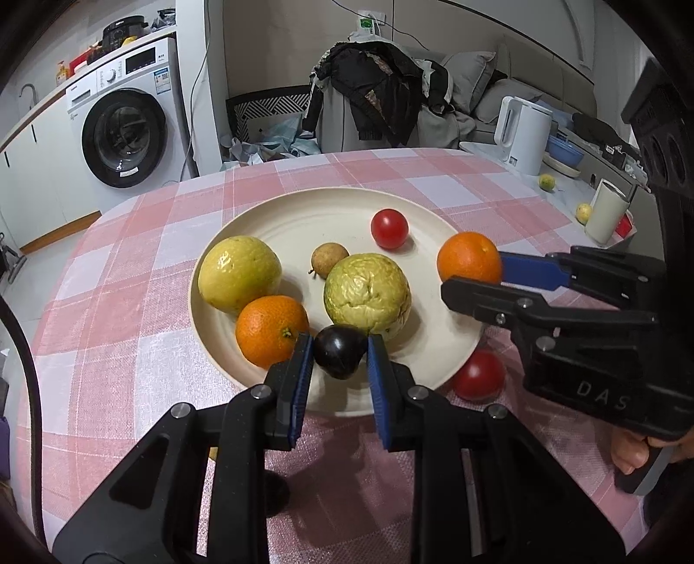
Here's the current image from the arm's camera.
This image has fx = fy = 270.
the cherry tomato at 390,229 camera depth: 24 centimeters
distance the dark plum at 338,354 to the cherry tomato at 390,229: 14 centimeters
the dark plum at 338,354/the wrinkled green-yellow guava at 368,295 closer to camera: the dark plum
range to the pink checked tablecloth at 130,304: 20 centimeters
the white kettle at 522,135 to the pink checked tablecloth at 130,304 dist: 110 centimeters
